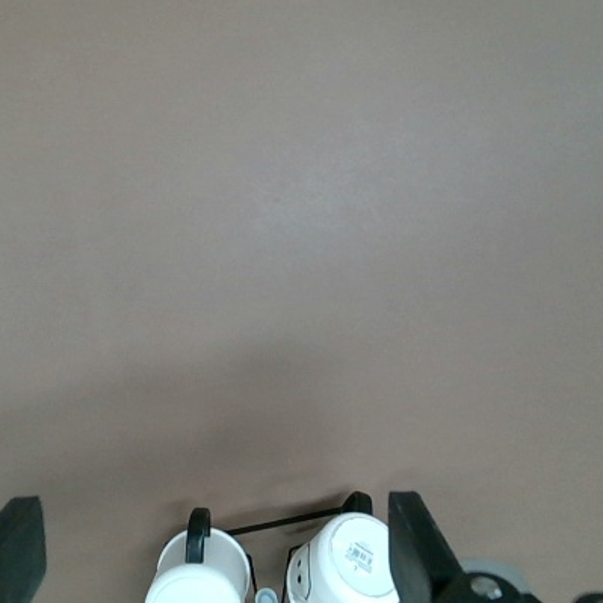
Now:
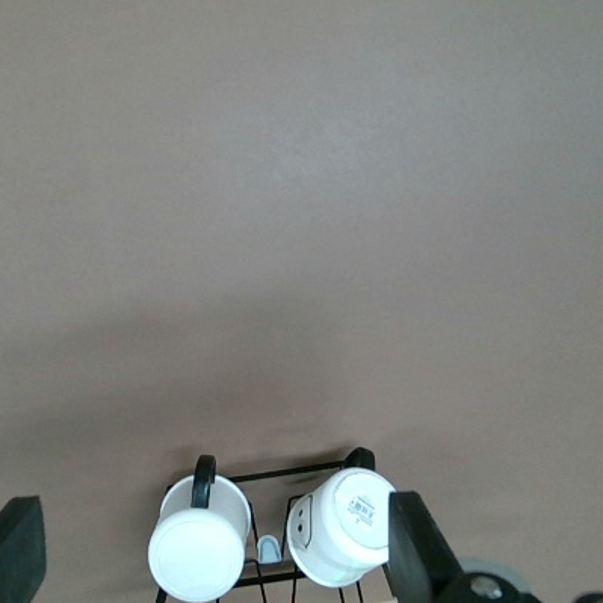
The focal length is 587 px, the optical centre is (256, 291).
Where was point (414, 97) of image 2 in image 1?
[386, 141]
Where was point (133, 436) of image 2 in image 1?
[128, 492]
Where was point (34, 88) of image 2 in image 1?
[18, 154]
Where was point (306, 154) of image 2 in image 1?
[284, 202]
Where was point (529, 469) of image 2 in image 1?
[533, 505]
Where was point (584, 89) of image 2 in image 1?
[550, 124]
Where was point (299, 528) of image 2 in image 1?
[299, 579]
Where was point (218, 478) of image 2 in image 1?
[213, 531]
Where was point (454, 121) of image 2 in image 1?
[426, 162]
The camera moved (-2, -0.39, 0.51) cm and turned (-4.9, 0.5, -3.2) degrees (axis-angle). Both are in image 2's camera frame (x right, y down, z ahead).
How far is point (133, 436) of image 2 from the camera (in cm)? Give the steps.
In image 1: (128, 492)
Lens distortion: small
With the camera's turn undone = (128, 492) rotated by (4.9, -0.5, 3.2) degrees = (116, 430)
Shift in x = 116 - 133 = -17 px
Pixels from centre = 116 - 256 = -140 px
Depth = (focal length * move right - pixels from centre * move ahead) / shift = (587 * (-2) - (-140) * 0.51) / (-17) = (-1174 - (-71.4)) / (-17) = -1102.6 / (-17) = 64.9 cm
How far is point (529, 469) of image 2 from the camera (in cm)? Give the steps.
In image 1: (533, 505)
Lens distortion: small
With the camera's turn undone = (533, 505) rotated by (4.9, -0.5, 3.2) degrees = (509, 463)
Shift in x = 509 - 529 = -20 px
Pixels from centre = 509 - 256 = 253 px
Depth = (focal length * move right - pixels from centre * move ahead) / shift = (587 * (-2) - 253 * 0.51) / (-20) = (-1174 - 129.03) / (-20) = -1303.03 / (-20) = 65.2 cm
